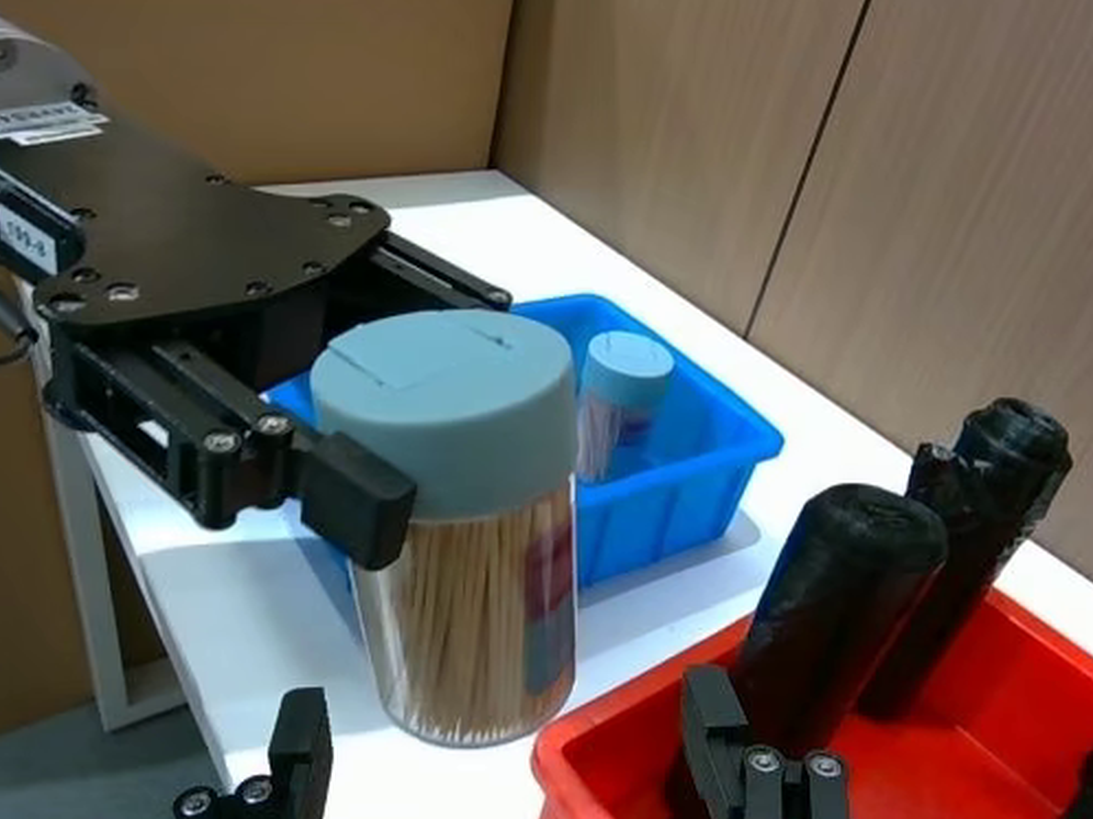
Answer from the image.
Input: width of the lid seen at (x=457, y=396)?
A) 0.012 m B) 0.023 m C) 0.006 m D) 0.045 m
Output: D
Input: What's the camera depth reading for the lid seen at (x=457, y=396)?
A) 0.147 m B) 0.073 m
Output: A
